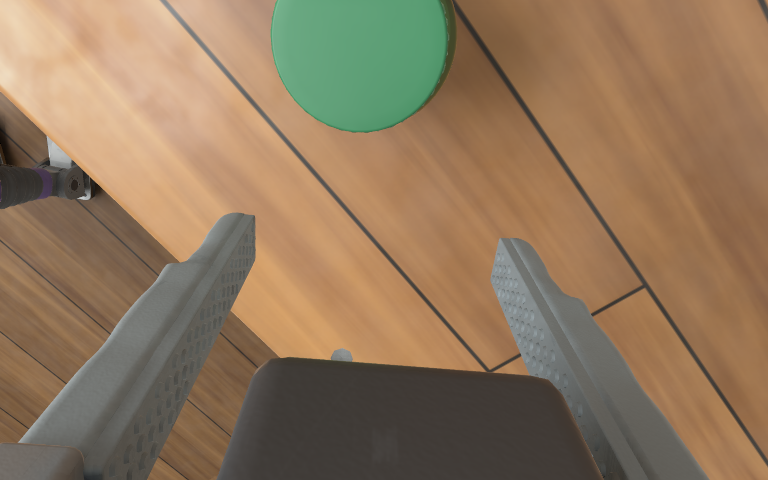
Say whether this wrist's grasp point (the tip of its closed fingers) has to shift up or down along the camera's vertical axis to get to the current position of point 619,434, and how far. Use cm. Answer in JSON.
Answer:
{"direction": "down", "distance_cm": 3.2}

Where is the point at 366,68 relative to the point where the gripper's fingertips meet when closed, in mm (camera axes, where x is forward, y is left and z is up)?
(-15, 3, 56)

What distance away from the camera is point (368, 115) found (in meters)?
0.159

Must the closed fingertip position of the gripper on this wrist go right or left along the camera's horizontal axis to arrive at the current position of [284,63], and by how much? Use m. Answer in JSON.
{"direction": "left", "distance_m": 0.028}

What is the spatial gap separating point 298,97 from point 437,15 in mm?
49

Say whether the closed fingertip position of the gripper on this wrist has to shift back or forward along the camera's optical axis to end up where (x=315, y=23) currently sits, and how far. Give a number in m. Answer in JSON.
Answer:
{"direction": "back", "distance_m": 0.020}

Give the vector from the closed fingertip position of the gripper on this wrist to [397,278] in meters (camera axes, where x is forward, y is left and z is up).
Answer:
(0.106, -0.010, -0.018)

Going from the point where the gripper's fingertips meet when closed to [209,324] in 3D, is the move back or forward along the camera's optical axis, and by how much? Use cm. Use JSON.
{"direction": "back", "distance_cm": 4.9}

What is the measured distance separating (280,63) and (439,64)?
4.9 cm

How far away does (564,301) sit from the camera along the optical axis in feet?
0.426

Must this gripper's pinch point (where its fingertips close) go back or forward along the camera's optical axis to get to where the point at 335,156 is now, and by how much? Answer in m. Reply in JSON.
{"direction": "forward", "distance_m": 0.080}

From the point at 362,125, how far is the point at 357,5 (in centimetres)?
3.5

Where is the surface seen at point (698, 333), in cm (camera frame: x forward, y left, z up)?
(27.7, -17.5, -5.2)

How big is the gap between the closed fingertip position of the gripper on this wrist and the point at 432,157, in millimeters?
92

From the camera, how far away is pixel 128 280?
1219mm

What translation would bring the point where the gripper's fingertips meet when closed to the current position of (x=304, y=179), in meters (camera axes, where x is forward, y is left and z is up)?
(0.086, 0.038, 0.034)

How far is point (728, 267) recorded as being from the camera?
0.851ft

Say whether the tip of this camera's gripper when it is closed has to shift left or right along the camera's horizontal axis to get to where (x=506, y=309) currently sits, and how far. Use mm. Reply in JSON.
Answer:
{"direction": "right", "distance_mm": 40}

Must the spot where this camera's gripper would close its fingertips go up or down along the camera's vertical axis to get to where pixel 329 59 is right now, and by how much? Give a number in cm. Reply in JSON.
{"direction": "up", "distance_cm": 5.8}

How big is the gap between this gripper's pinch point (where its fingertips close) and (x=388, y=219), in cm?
9.3
